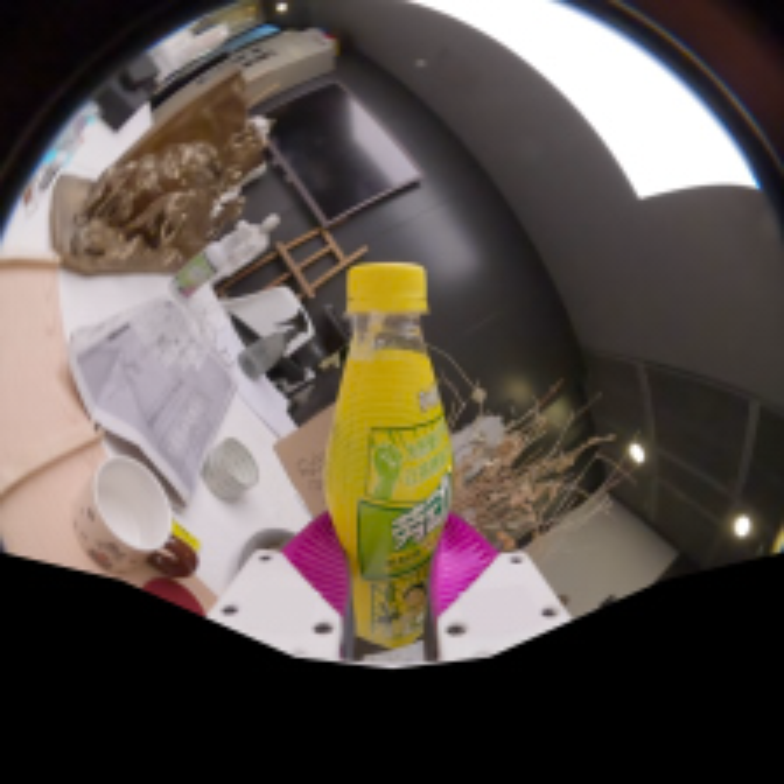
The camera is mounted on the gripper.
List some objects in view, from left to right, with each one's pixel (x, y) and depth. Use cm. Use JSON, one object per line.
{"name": "clear plastic bottle", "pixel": [215, 260], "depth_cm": 53.2}
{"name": "small glass cup", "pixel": [229, 470], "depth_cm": 37.9}
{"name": "small wooden easel", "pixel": [278, 250], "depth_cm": 208.8}
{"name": "brown cardboard", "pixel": [302, 453], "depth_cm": 64.1}
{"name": "black monitor", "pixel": [334, 152], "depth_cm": 186.7}

